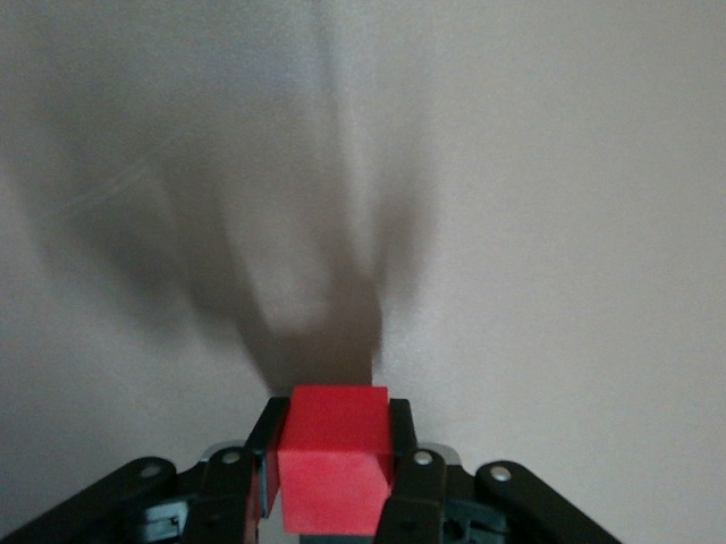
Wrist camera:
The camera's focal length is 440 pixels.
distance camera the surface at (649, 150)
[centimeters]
15.5
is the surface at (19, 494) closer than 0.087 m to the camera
No.
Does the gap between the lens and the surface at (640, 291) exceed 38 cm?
No.
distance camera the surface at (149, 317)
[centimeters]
16.1
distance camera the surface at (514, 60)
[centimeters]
14.3
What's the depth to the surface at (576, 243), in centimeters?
16.6
